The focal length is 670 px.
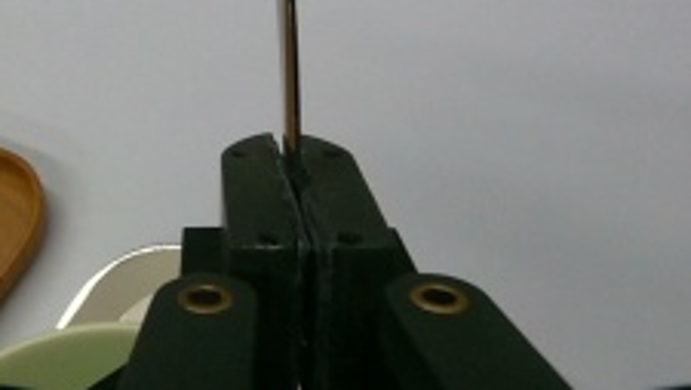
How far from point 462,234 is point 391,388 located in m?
0.153

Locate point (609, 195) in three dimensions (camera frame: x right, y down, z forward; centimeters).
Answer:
(8.2, -0.1, 23.0)

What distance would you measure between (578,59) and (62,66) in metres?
0.212

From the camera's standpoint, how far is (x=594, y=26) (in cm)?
26.8

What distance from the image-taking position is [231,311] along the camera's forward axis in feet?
0.225

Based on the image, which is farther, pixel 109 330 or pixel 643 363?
pixel 643 363

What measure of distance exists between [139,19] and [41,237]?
11.7 centimetres

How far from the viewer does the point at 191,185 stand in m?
0.244

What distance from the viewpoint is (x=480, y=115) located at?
250 millimetres

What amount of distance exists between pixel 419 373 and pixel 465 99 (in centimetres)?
19.9

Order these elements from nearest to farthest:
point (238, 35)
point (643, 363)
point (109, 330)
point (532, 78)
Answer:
point (109, 330), point (643, 363), point (532, 78), point (238, 35)

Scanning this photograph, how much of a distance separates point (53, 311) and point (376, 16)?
0.172 metres

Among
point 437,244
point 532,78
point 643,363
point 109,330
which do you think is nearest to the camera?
point 109,330

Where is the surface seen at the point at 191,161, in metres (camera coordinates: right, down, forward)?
(-0.059, -0.013, 0.250)

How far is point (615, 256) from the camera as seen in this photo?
0.219m

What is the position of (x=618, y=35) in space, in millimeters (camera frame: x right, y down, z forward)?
(99, -60, 265)

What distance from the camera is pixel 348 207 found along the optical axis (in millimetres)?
88

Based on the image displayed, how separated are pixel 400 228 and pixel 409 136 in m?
0.038

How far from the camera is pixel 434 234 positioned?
22.7 cm

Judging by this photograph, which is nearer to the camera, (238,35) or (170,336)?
(170,336)

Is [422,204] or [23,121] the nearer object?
[422,204]

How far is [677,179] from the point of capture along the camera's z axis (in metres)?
0.231

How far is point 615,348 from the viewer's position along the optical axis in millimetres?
205
